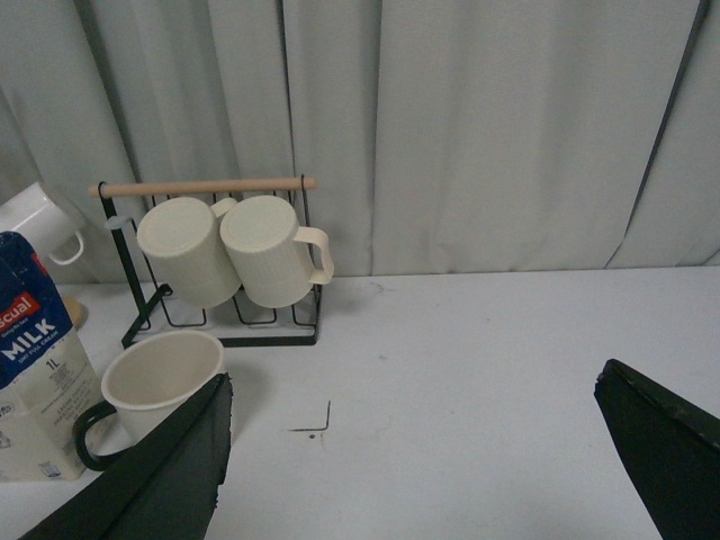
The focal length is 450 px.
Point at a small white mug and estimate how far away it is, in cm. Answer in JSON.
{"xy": [178, 239], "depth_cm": 42.7}
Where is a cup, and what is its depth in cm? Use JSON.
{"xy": [263, 236], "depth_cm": 42.6}
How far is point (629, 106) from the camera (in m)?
0.502
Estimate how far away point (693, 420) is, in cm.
7.6
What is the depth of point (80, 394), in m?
0.378
